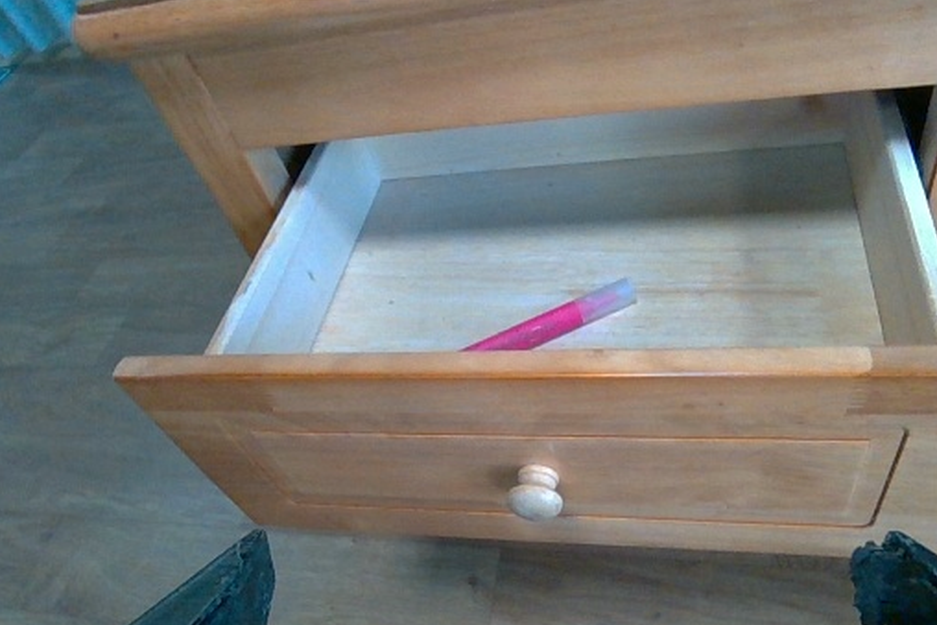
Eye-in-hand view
Left or right of the claw is the open drawer located at 703,476?
Answer:
Relative to the gripper, the open drawer located at 703,476 is on the right.
Say whether the knob located at 535,491 is less than 540 mm from the pincer tips. Yes or no?
Answer:
yes
How far ahead of your fingertips is the pink marker located at 556,318, counting only the way the gripper faces?
Answer:
For the fingertips to be even with the pink marker located at 556,318, the arm must advance 314 mm.
how far in front of the tool tip is the open drawer located at 703,476, along the approach
Answer:
The forward distance from the fingertips along the gripper's axis to the open drawer located at 703,476 is 175 mm.
